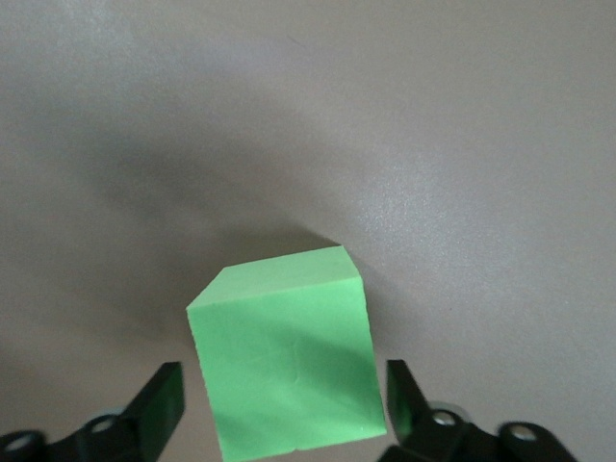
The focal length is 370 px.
Euclidean distance to the bright green block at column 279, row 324 from fingertips: 0.050m
